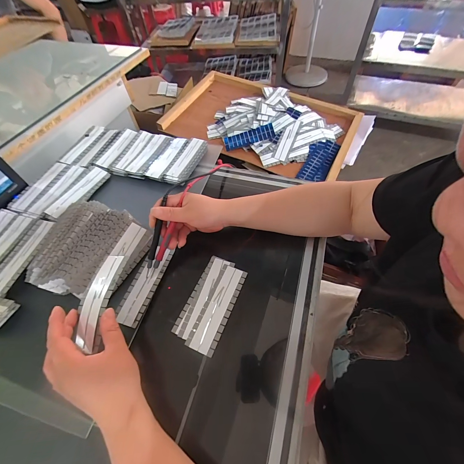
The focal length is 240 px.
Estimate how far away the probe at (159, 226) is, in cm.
36.0
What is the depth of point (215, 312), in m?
0.335
